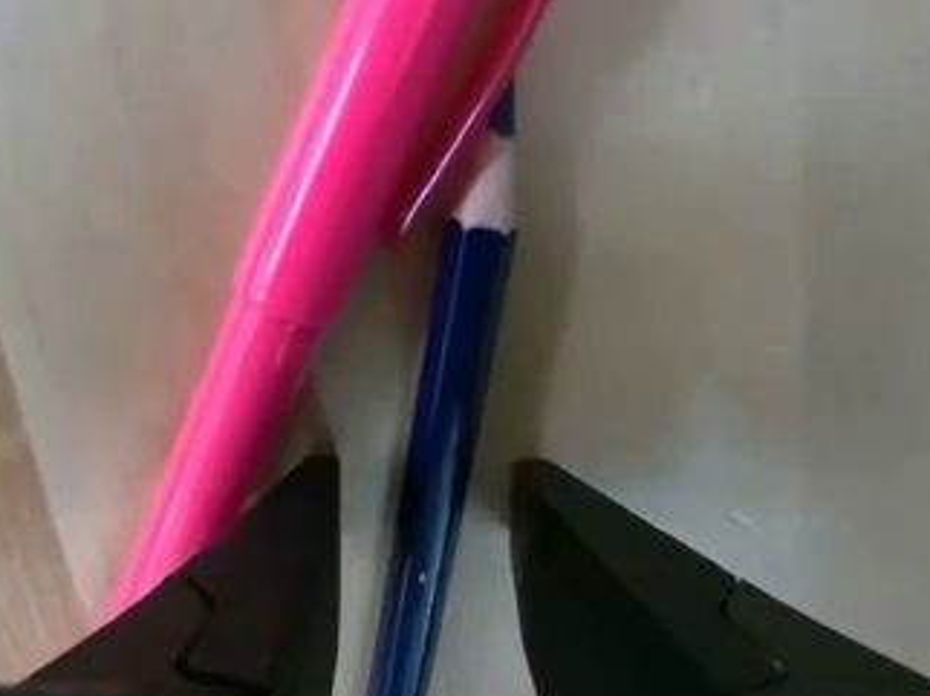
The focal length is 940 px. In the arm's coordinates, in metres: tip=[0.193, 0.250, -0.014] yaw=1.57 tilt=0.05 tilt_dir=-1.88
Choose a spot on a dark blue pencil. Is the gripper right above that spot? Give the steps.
Dark blue pencil: at (434, 466)
Spot straight below the gripper: (442, 506)
Offset right in the picture ≈ -0.001 m
Offset up in the picture ≈ 0.008 m
Picture right, in the arm's axes = (cos(yaw), sin(yaw)) = (cos(1.57), sin(1.57)) = (0.001, 1.000)
Picture up, in the arm's axes = (-sin(yaw), cos(yaw)) = (-1.000, 0.001)
Move = offset right × picture right + offset up × picture up = -0.001 × (0.001, 1.000) + 0.008 × (-1.000, 0.001) = (-0.008, -0.001) m
Goal = tip + move = (0.193, 0.250) + (-0.008, -0.001) = (0.185, 0.249) m
Length of the move = √((-0.008)² + (-0.001)²) = 0.008 m
Lined up (within 0.02 m)? 0.008 < 0.02, so yes
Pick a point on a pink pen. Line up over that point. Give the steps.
Pink pen: at (356, 163)
Spot straight below the gripper: (442, 506)
Offset right in the picture ≈ -0.009 m
Offset up in the picture ≈ 0.041 m
Picture right, in the arm's axes = (cos(yaw), sin(yaw)) = (cos(1.57), sin(1.57)) = (0.001, 1.000)
Picture up, in the arm's axes = (-sin(yaw), cos(yaw)) = (-1.000, 0.001)
Move = offset right × picture right + offset up × picture up = -0.009 × (0.001, 1.000) + 0.041 × (-1.000, 0.001) = (-0.041, -0.009) m
Goal = tip + move = (0.193, 0.250) + (-0.041, -0.009) = (0.152, 0.241) m
Length of the move = √((-0.041)² + (-0.009)²) = 0.042 m
Lined up before the move (within 0.02 m)? 0.042 ≥ 0.02, so no
